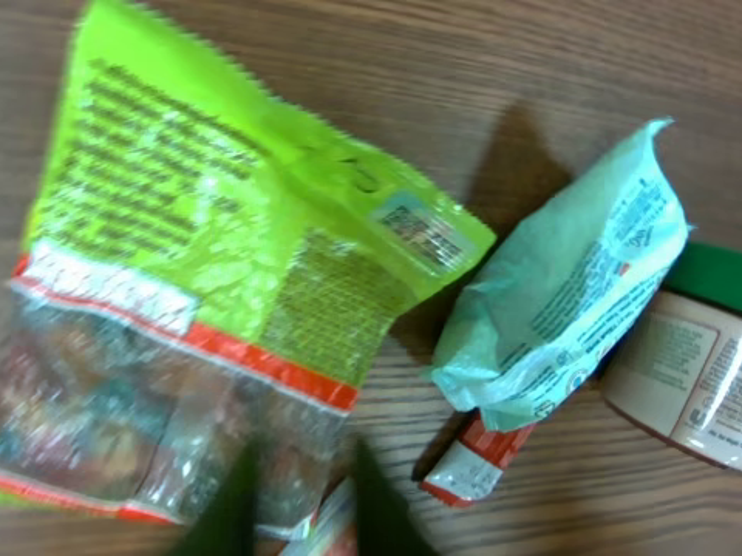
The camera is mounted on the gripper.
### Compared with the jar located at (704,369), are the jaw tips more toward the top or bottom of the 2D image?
The jaw tips are nearer the bottom of the 2D image than the jar located at (704,369).

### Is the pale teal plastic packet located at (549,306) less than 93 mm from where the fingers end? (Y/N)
N

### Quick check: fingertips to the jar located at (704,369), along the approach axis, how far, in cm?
Ignoring sideways offset, the jar located at (704,369) is ahead of the fingertips along the gripper's pointing direction by 9.4 cm.

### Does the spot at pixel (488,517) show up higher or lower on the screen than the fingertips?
In the 2D image, the spot at pixel (488,517) appears lower than the fingertips.

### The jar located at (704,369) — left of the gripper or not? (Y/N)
N

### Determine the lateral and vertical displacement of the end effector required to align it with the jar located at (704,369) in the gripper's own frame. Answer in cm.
To line the gripper up with the jar located at (704,369) in its own frame, it should move 16.0 cm right and 4.9 cm down.

